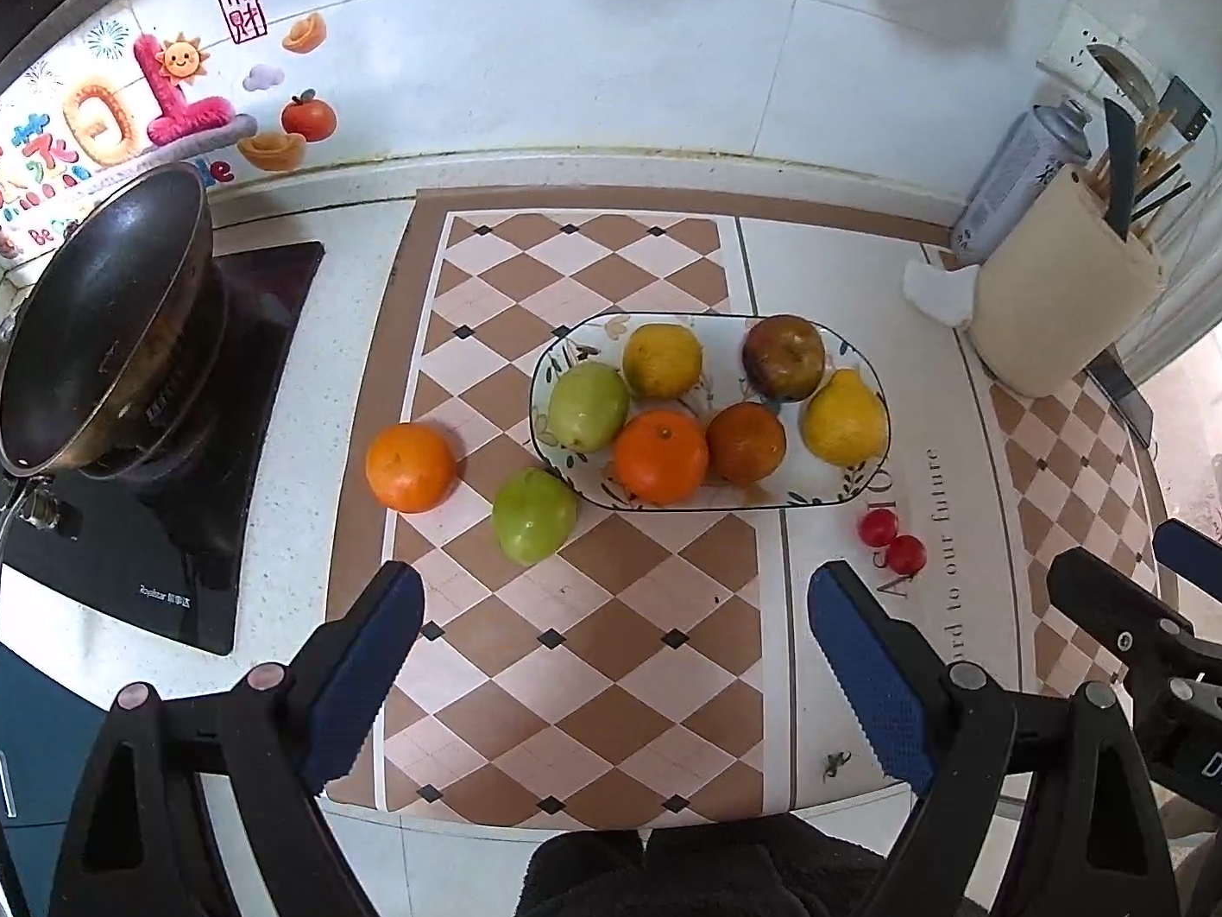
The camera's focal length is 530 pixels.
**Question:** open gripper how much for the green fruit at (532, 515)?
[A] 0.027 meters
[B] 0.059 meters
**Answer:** [B]

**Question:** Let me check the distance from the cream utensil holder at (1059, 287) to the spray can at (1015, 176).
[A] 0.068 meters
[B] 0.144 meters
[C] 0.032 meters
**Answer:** [B]

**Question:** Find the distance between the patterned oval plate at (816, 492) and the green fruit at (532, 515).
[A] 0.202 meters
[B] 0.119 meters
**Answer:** [A]

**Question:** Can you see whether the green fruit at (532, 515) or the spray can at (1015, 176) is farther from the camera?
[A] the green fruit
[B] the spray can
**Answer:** [B]

